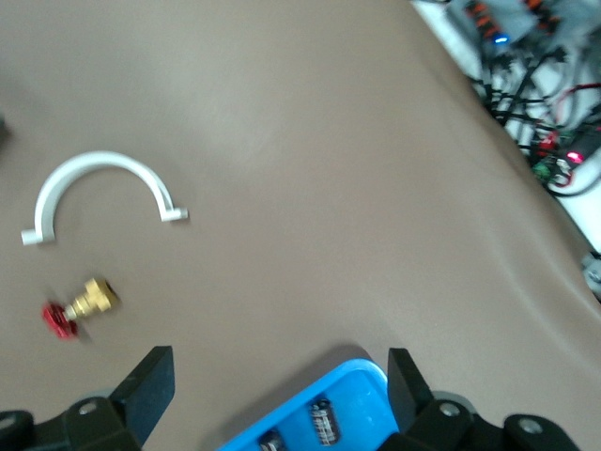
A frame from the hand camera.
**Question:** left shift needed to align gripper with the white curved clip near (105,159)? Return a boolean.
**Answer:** True

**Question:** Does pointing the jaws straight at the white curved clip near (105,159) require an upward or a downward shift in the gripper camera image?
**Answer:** Up

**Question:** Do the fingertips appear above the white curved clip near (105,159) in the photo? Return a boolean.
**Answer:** False

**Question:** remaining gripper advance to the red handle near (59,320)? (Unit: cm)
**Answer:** About 26.3 centimetres

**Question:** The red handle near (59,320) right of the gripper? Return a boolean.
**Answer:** False

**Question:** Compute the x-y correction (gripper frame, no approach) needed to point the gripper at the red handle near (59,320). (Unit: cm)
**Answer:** 28.3 centimetres left, then 7.1 centimetres down

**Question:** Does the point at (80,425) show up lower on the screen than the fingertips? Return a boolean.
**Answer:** True

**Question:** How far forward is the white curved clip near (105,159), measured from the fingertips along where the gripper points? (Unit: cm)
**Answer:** About 29.8 centimetres

